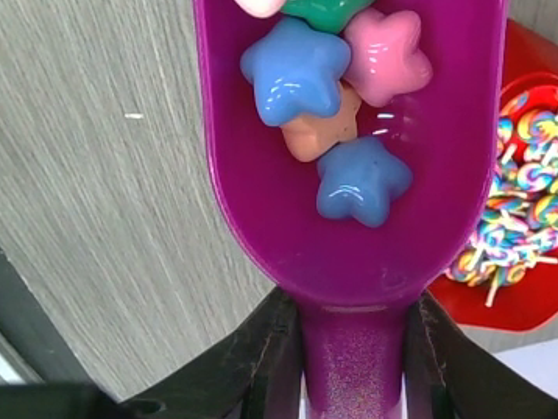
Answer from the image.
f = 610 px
1. Distance from camera: which is greater, the purple scoop near <466, 78> or pixel <69, 78>?
Pixel <69, 78>
2. Under 300 millimetres from the camera, pixel <463, 19>?
Yep
3. How far does pixel <11, 345> lie from the point of view of this shot? No need to be exact.
474 millimetres
